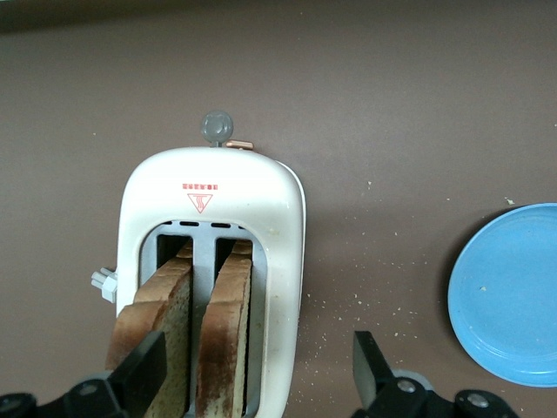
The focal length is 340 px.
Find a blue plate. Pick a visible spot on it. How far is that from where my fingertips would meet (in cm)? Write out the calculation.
Where the fingertips would meet: pixel (260, 340), depth ~ 16.4 cm
Blue plate: pixel (503, 278), depth ~ 36.8 cm
Forward = object depth - fingertip depth = 36.8 - 16.4 = 20.4 cm
Right of the fingertips ~ 25.5 cm
Down from the fingertips ~ 1.0 cm
Straight-line distance = sqrt(forward**2 + right**2 + down**2) = sqrt(20.4**2 + 25.5**2 + 1.0**2) = 32.7 cm
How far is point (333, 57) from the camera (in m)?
0.366
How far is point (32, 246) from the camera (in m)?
0.403
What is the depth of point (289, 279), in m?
0.227
